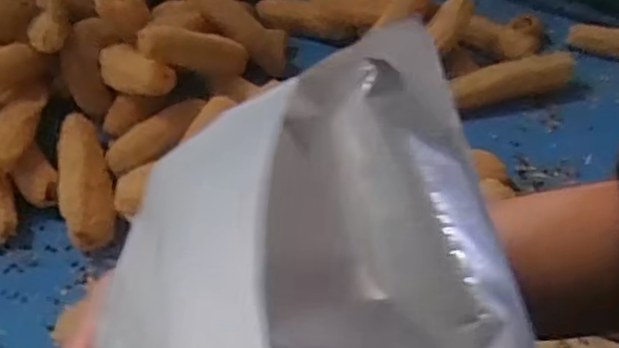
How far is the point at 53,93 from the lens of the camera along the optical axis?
4.042 feet

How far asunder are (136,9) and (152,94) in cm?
16.2

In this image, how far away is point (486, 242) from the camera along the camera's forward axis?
21.9cm

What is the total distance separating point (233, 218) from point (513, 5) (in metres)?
1.339

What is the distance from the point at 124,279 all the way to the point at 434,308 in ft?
0.391

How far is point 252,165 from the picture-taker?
9.58 inches

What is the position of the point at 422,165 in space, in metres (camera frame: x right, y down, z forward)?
(0.036, -0.003, 0.222)

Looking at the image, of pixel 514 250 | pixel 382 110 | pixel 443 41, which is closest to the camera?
pixel 382 110

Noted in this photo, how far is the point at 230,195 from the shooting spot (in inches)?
9.69

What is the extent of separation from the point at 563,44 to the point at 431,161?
1.229m

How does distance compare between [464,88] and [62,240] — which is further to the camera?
[464,88]

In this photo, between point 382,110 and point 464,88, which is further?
point 464,88

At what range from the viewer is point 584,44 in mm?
1319

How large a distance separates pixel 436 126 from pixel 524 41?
47.94 inches

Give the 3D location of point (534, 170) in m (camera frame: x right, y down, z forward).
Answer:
(0.366, -0.007, 1.137)

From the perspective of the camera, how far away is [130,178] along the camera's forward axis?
0.923 metres

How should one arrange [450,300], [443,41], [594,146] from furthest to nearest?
[443,41] → [594,146] → [450,300]

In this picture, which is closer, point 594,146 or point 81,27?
point 594,146

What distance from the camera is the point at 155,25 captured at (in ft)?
3.892

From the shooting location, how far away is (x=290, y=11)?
1366 mm

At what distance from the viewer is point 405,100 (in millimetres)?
231

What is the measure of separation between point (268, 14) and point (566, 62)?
572 mm

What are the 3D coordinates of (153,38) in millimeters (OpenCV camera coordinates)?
(-245, -213, 1075)
